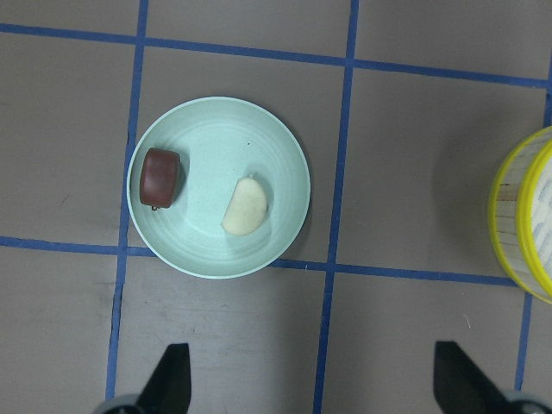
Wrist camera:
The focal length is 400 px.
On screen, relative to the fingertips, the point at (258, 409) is lower.
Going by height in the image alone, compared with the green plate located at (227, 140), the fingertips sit lower.
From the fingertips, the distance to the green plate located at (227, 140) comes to 33.6 centimeters.
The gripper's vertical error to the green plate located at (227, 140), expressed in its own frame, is 10.4 centimeters up.
